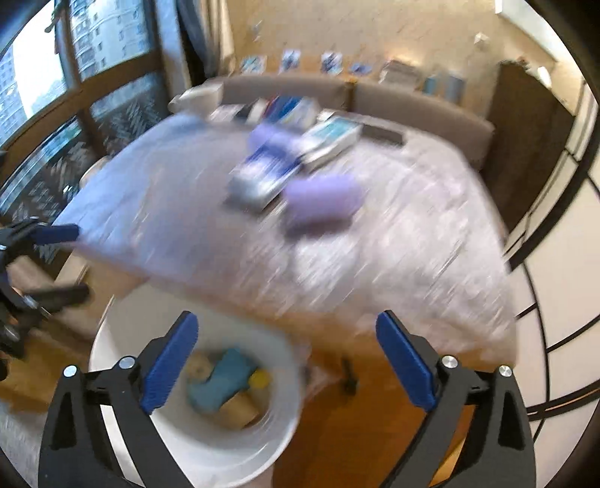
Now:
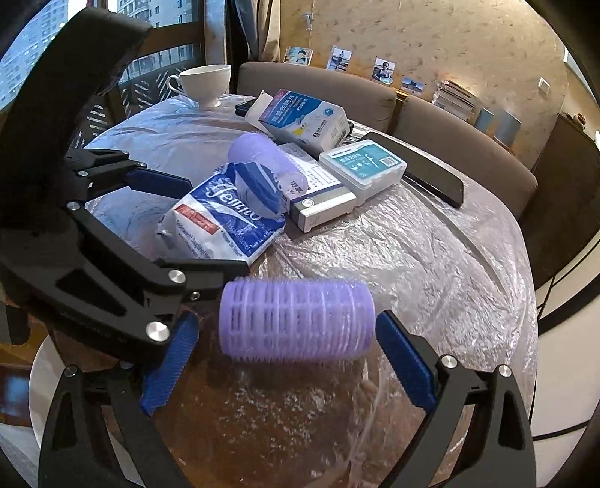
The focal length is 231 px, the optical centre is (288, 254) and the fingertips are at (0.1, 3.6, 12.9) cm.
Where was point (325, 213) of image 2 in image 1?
[314, 163]
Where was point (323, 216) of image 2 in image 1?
[315, 163]
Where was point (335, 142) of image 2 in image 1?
[313, 123]
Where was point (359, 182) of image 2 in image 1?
[329, 144]
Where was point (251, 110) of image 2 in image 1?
[251, 113]
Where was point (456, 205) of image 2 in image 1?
[400, 146]
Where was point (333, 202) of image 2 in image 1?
[316, 156]
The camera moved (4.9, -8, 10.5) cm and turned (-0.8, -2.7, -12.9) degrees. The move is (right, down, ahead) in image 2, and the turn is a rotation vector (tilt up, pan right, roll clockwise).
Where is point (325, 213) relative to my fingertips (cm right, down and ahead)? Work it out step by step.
Match in image 1: (314, 163)
Lens distortion: too large to triangulate
Depth by eye ≈ 16.3 cm
Right of the camera = (x - centre x) * depth / focal length = (325 - 288) * 16.3 / 231 = 2.6 cm
Down from the camera = (y - centre y) * depth / focal length = (213 - 254) * 16.3 / 231 = -2.9 cm
From the fingertips = (right, down, depth) - fingertips = (2.6, -2.9, 16.3) - (0.1, 3.6, 12.9) = (2.5, -6.5, 3.4) cm
Is that point where the fingertips would close? no
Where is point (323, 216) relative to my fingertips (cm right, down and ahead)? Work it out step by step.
Match in image 1: (315, 163)
Lens distortion: too large to triangulate
Depth by eye ≈ 16.4 cm
Right of the camera = (x - centre x) * depth / focal length = (323 - 288) * 16.4 / 231 = 2.5 cm
Down from the camera = (y - centre y) * depth / focal length = (216 - 254) * 16.4 / 231 = -2.7 cm
From the fingertips = (right, down, depth) - fingertips = (2.5, -2.7, 16.4) - (0.1, 3.6, 12.9) = (2.4, -6.3, 3.5) cm
Is that point where the fingertips would close? no
